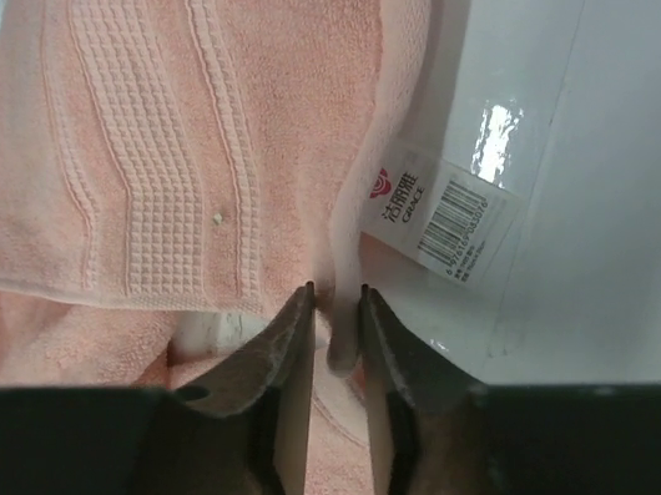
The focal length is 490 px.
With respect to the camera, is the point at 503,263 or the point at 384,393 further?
the point at 503,263

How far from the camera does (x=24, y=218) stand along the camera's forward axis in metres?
0.201

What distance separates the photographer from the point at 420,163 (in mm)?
141

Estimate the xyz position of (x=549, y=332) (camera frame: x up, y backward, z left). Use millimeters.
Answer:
(-22, -128, -58)

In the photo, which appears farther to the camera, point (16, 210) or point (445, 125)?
point (16, 210)

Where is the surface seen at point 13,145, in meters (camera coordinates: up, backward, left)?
(0.041, -0.194, 0.126)

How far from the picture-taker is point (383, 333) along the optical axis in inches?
4.13

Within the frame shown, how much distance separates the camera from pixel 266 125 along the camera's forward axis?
150mm

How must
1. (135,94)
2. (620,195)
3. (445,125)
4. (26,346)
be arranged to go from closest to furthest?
(620,195), (445,125), (135,94), (26,346)

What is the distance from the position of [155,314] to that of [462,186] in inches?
4.91

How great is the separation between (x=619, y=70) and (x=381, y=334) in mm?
81

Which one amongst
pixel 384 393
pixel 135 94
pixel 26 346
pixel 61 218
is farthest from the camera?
pixel 26 346

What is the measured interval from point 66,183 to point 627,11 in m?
0.181

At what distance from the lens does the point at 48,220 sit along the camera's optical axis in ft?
0.629

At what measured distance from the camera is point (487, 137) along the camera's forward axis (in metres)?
0.128

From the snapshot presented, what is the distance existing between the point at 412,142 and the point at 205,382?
0.092 meters

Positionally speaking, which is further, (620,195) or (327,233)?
(327,233)

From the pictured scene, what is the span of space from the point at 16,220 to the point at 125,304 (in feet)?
0.217

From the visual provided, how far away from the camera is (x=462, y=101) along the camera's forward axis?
13.0 cm

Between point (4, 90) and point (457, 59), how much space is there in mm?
176

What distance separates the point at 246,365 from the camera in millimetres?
88

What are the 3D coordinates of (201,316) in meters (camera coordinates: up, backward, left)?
(-0.030, -0.214, 0.056)

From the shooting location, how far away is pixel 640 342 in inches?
4.55
